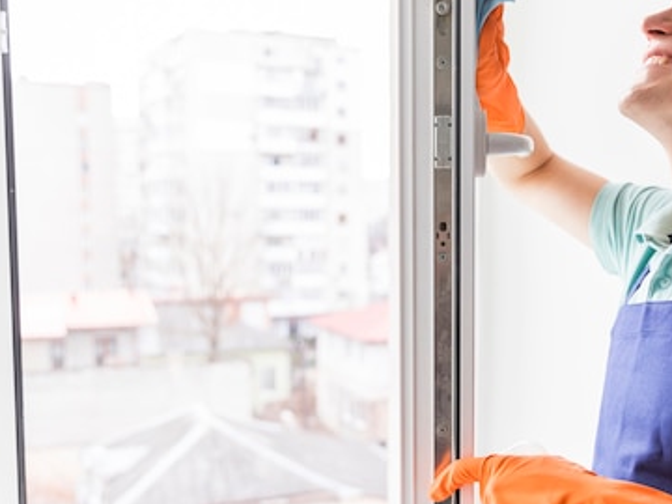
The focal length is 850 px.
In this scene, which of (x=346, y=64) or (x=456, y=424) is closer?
(x=456, y=424)

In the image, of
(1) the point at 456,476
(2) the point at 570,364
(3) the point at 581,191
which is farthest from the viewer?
(2) the point at 570,364

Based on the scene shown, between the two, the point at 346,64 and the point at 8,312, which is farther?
the point at 346,64

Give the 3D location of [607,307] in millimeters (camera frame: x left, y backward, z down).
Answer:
(-440, -1343, 89)

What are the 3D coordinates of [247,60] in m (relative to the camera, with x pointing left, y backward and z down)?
(0.15, -1.50, -0.33)

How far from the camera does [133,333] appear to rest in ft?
4.69

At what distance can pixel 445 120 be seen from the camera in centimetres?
76

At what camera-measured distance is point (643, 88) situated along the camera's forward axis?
0.94 m

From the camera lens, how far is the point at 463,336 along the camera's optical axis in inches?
30.6

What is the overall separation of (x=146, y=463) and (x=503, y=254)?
723mm

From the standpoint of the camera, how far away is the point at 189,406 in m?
1.48

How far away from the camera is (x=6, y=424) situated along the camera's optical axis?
50.3 inches

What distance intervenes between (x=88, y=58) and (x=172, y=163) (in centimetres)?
20

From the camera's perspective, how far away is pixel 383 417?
169 centimetres

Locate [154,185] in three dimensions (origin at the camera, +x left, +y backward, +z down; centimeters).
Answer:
(29, -143, -11)

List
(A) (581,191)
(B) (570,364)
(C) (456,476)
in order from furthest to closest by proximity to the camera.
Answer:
(B) (570,364) > (A) (581,191) > (C) (456,476)

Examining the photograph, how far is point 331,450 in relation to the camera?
164 cm

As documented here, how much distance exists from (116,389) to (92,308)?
14 centimetres

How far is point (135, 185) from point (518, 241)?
662 mm

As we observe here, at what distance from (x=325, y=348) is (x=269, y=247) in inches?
9.0

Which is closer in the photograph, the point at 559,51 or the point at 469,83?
the point at 469,83

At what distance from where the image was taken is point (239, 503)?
154cm

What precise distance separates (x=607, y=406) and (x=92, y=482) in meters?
0.86
